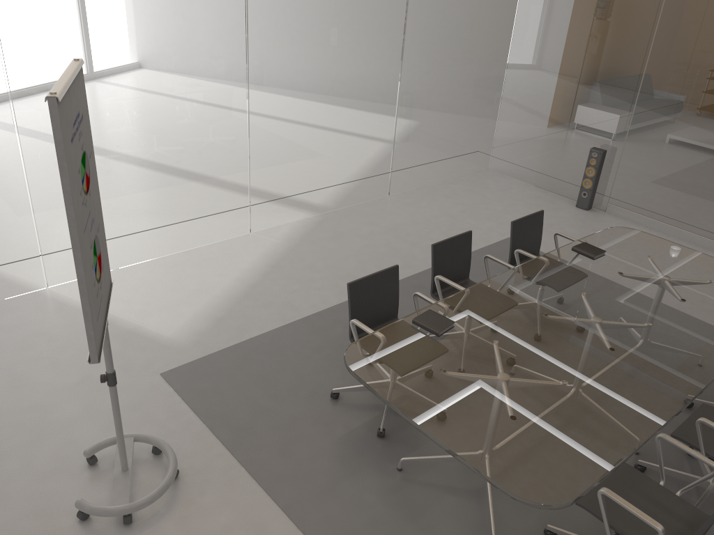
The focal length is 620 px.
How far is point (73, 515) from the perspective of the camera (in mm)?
3048

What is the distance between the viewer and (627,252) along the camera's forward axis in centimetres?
449

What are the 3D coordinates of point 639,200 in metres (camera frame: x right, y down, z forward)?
(3.12, -0.74, 6.83)

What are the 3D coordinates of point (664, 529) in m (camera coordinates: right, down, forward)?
(1.21, 1.03, 2.43)

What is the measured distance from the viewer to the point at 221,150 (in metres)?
5.44

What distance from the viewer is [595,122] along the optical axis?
275 inches

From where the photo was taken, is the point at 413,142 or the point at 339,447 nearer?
the point at 339,447

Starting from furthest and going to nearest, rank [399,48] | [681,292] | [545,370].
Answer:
[399,48]
[681,292]
[545,370]

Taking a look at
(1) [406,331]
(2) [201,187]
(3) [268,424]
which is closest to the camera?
(1) [406,331]

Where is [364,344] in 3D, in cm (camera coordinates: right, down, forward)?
(4, 40, 325)

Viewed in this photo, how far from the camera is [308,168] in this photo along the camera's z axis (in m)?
6.19

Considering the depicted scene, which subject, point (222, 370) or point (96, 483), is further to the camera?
point (222, 370)

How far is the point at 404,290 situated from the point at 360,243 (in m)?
0.94

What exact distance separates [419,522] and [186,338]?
2141mm

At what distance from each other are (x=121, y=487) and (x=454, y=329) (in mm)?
1905

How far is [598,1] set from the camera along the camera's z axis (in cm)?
660

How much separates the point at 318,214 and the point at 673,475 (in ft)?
13.6

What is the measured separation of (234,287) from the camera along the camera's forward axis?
16.7 ft

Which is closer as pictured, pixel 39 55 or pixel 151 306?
pixel 39 55

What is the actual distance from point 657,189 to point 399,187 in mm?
2797

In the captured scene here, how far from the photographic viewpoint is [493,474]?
251cm

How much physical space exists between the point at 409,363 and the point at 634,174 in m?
4.84

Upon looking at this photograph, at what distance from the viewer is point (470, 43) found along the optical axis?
7.05 m
